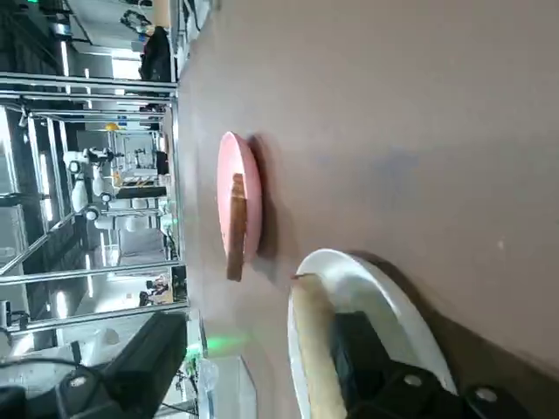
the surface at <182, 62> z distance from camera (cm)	138.7
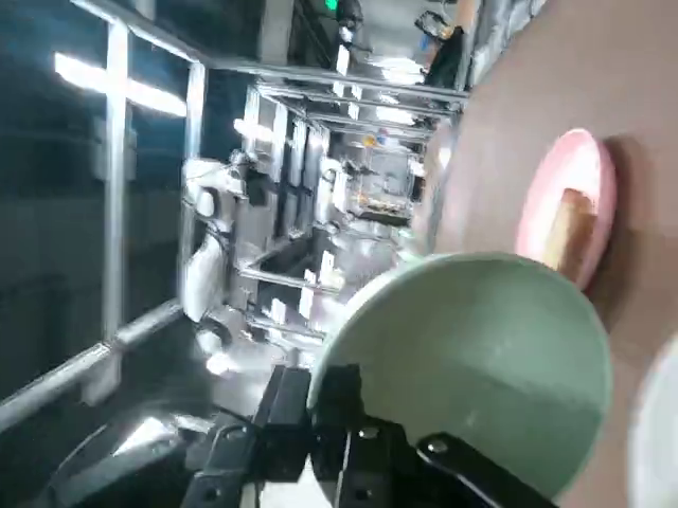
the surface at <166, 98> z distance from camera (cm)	353.2
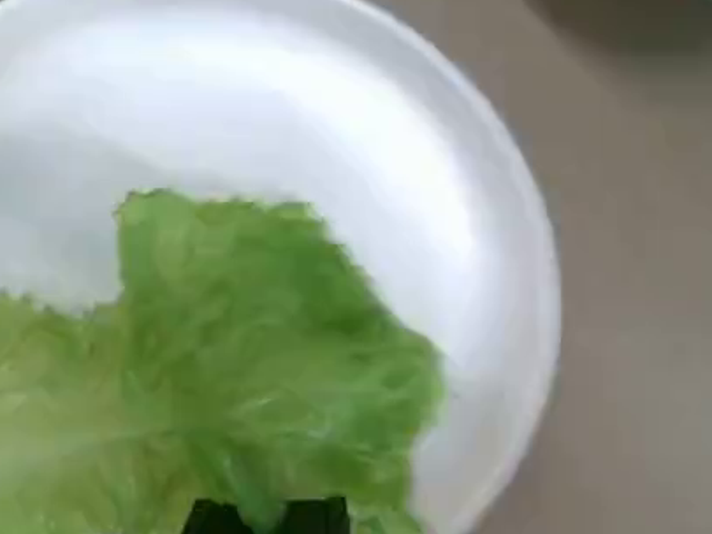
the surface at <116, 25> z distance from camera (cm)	15.7
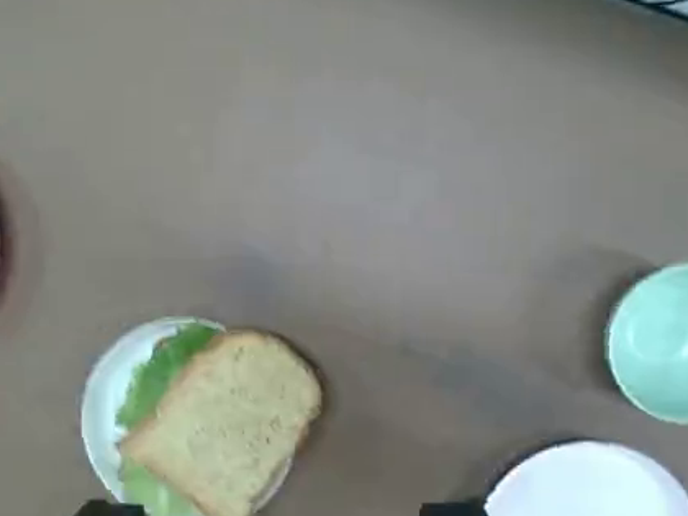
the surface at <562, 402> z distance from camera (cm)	52.8
